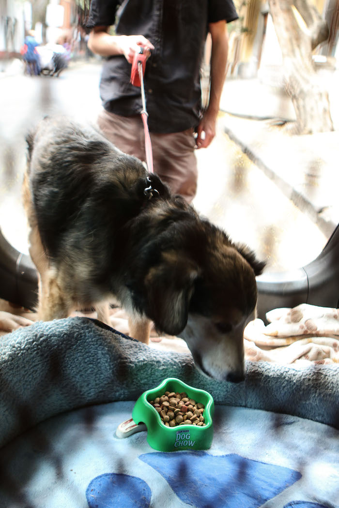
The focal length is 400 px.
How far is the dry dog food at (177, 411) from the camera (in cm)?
99.4
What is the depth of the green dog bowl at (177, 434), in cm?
93.5
